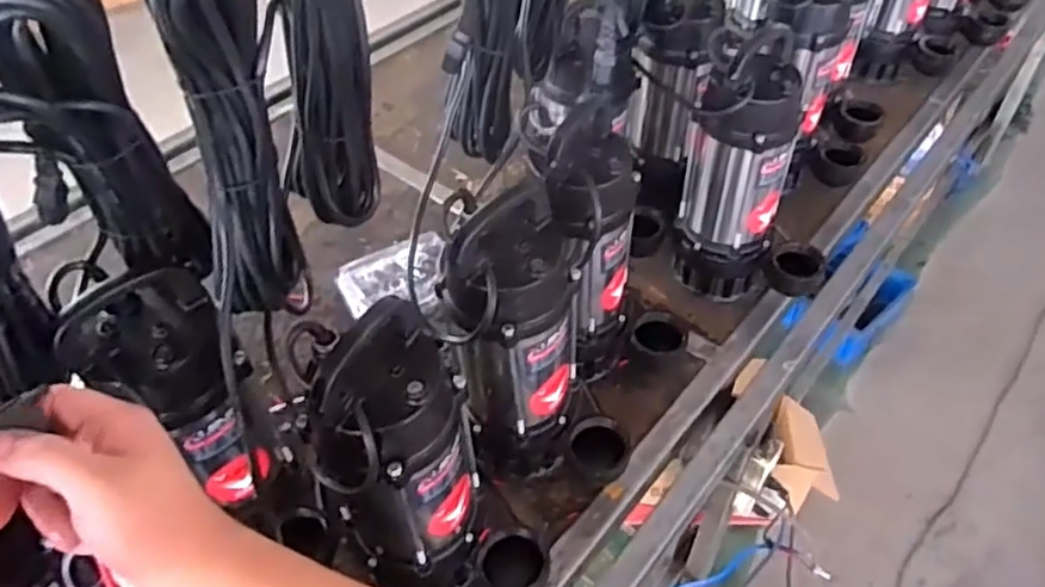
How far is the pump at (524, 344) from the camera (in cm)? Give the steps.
Edge pixels: (524, 177), (502, 471)
Actual size ≈ 30.6 cm
Apparent size = √((524 − 502)² + (471 − 177)²) = 295 px
Focal length ≈ 740 px
Distance = focal length × actual size / apparent size = 740 × 30.6 / 295 = 76.8 cm
